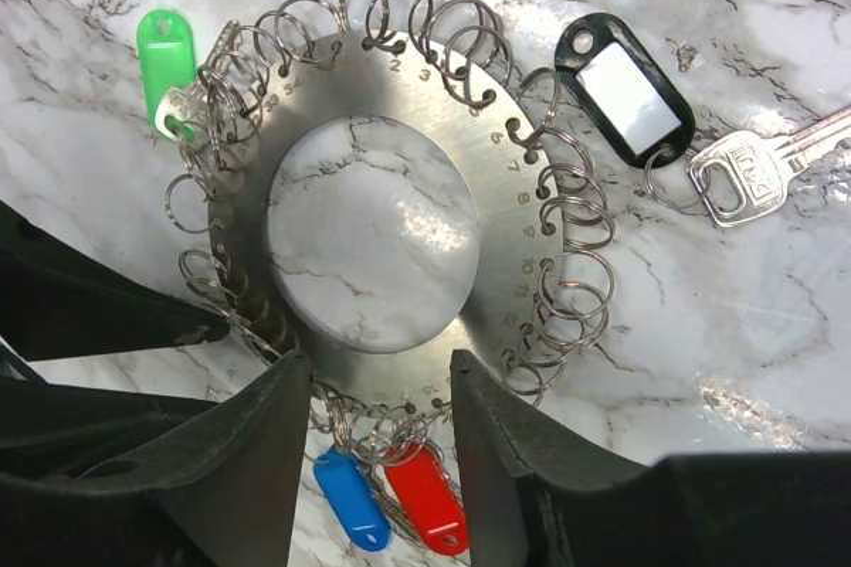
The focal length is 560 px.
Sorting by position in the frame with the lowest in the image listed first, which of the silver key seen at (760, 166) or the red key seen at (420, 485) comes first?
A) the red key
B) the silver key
A)
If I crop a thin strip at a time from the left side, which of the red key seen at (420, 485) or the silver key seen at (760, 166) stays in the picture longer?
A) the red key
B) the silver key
B)
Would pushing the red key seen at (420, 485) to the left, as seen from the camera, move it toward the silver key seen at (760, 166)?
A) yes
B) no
B)
